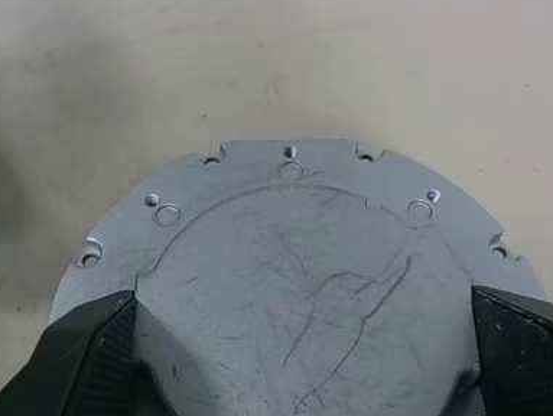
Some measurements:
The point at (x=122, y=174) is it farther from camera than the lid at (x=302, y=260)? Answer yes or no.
Yes.
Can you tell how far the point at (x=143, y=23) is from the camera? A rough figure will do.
19 cm.
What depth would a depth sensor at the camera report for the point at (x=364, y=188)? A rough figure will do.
11 cm.
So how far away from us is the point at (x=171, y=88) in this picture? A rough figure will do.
18 cm.
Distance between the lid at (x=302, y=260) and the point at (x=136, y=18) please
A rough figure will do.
13 cm.
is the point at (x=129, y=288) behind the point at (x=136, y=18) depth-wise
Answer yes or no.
No.
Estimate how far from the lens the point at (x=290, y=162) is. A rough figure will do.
12 cm.
